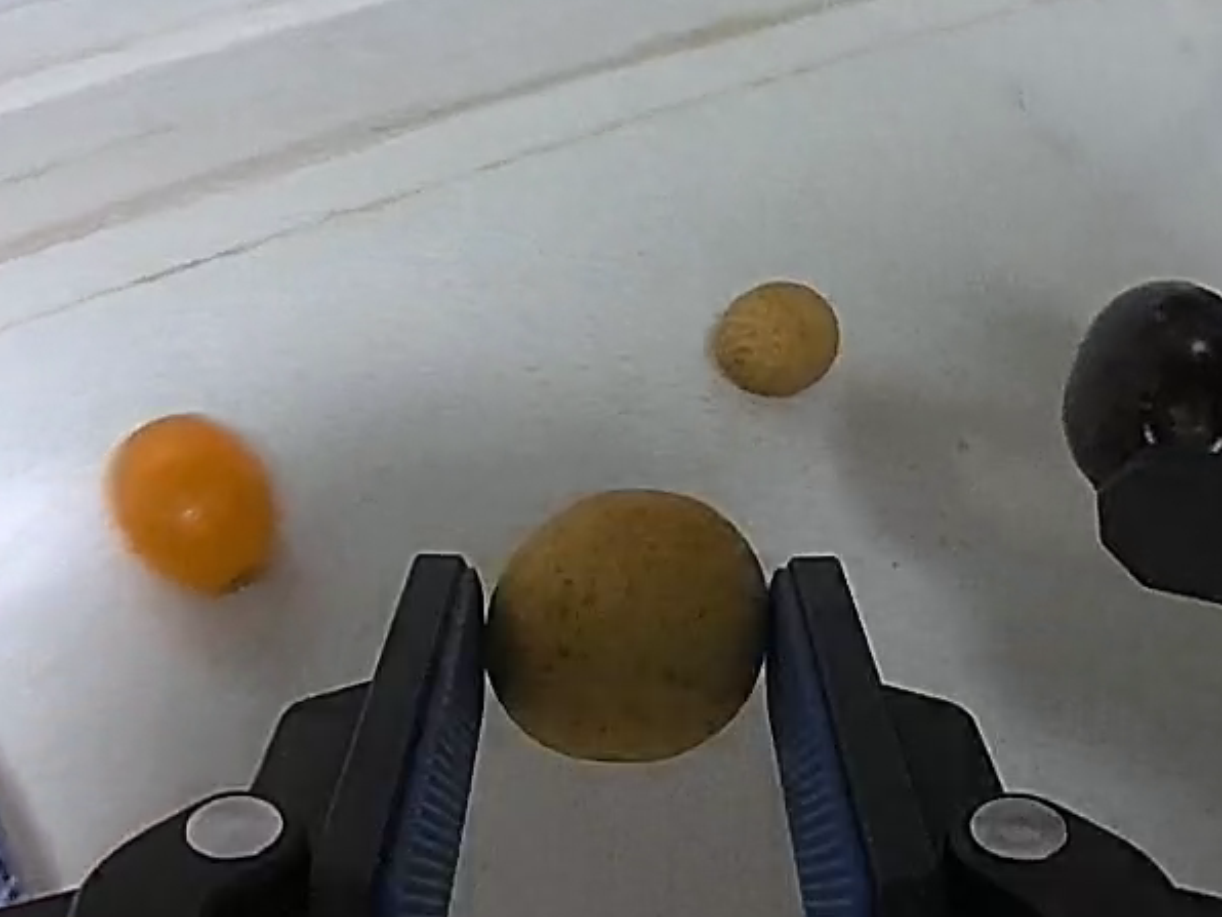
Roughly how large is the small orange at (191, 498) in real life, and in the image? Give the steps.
Physical size ≈ 3.5 cm
Edges: (150, 424), (240, 585)
Apparent size = sqrt((240 - 150)^2 + (585 - 424)^2) = 184 px
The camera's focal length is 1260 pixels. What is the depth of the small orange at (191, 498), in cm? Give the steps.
Depth = focal length * physical size / apparent size = 1260 * 3.5 / 184 = 24.0 cm
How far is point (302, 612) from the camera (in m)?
0.237
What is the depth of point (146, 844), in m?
0.075
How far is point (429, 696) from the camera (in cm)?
9.9
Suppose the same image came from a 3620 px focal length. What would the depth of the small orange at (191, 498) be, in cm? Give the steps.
Depth = focal length * physical size / apparent size = 3620 * 3.5 / 184 = 68.9 cm
